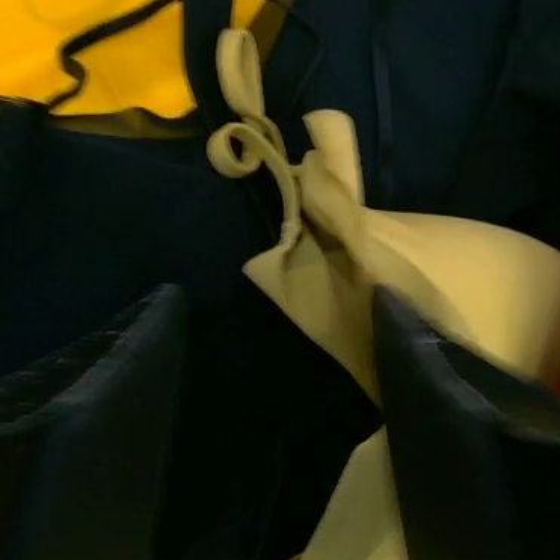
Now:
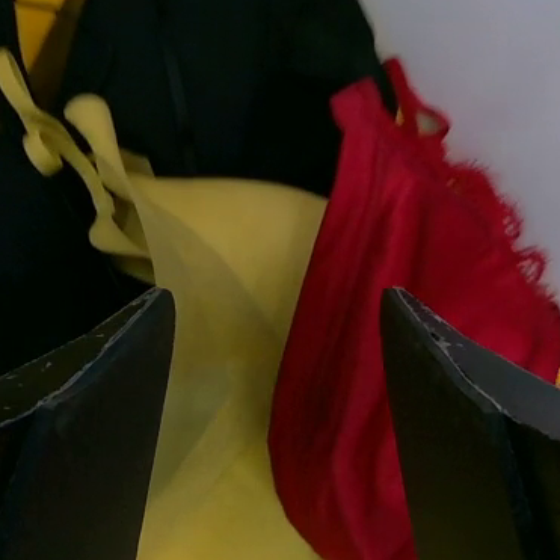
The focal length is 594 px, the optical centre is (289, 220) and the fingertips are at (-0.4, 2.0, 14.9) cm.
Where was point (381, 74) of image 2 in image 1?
out of view
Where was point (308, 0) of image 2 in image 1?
out of view
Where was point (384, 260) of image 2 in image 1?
out of view
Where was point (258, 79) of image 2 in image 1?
[482, 95]
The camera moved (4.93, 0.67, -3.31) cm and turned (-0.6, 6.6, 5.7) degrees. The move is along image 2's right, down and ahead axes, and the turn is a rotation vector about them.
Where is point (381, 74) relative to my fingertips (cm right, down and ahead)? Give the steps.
Match in image 1: out of view, so can't triangulate
Estimated depth ≈ 24.6 cm
Right of the camera = (x - centre x) * depth / focal length = (381 - 289) * 24.6 / 594 = 3.8 cm
Down from the camera = (y - centre y) * depth / focal length = (74 - 220) * 24.6 / 594 = -6.0 cm
Offset = (right, down, depth) - fingertips = (3.8, -6.0, 24.6) - (-0.4, 2.0, 14.9) = (4.2, -8.0, 9.7) cm
If I closed now, would that point be between the fingertips? no
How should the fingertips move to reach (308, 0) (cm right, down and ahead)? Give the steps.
Match in image 1: out of view, so can't triangulate
Estimated depth ≈ 23.0 cm
Right of the camera = (x - centre x) * depth / focal length = (308 - 289) * 23.0 / 594 = 0.7 cm
Down from the camera = (y - centre y) * depth / focal length = (0 - 220) * 23.0 / 594 = -8.5 cm
Offset = (right, down, depth) - fingertips = (0.7, -8.5, 23.0) - (-0.4, 2.0, 14.9) = (1.1, -10.5, 8.1) cm
If I closed now, would that point be between the fingertips? no
